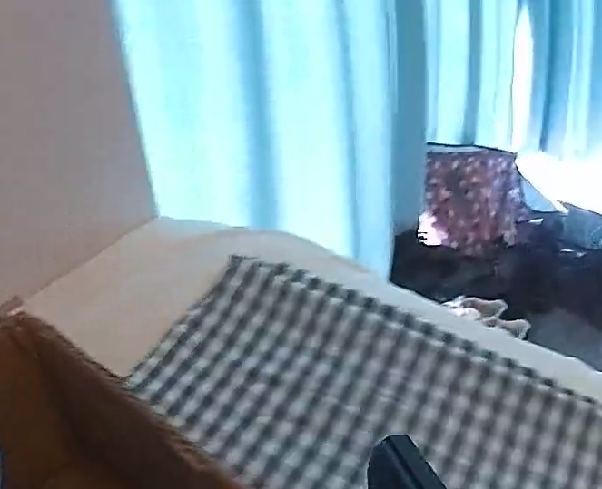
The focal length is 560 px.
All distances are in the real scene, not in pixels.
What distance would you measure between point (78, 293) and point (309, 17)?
0.509m

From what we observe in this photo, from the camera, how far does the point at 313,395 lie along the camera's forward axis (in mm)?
412

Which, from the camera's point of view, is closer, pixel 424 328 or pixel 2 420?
pixel 2 420

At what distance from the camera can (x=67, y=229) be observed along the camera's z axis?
48.3cm

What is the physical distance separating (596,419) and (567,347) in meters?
0.882

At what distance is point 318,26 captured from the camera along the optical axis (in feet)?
2.521

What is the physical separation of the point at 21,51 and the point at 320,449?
0.380 meters

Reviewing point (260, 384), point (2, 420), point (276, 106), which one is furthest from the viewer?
point (276, 106)

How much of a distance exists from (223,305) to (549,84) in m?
1.559

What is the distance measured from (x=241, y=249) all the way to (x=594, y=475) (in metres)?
0.368

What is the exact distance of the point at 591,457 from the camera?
362 millimetres

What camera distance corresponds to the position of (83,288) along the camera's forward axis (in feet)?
1.573

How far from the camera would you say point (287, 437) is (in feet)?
1.249

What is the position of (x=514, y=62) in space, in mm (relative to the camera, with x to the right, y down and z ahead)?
(620, -509, 1445)

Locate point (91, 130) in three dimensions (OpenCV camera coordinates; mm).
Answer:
(-184, -105, 469)

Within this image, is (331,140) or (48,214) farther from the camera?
(331,140)

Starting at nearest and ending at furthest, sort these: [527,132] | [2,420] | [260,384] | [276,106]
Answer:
[2,420], [260,384], [276,106], [527,132]

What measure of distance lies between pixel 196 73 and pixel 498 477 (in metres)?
0.561

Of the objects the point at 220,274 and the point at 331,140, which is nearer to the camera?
the point at 220,274

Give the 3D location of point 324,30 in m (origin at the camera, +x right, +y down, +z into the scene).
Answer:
(0.044, -0.312, 0.780)

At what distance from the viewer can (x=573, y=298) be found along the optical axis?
1.240 metres

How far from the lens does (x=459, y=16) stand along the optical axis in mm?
1195

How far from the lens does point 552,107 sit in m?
1.656
